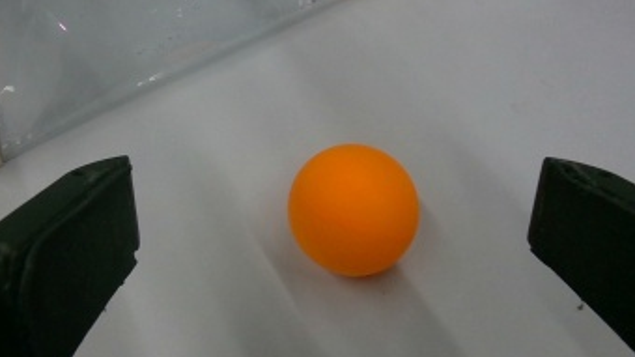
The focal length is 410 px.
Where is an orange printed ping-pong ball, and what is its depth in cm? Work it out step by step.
Location: (352, 200)
Edges: (307, 163), (401, 256)
Size in the image = √((401 - 307)² + (256 - 163)²) = 132 px
Actual size ≈ 3.8 cm
Depth = focal length × actual size / size in the image = 410 × 3.8 / 132 = 11.8 cm
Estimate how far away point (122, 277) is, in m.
0.076
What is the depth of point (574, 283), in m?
0.078
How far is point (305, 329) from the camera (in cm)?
12.5
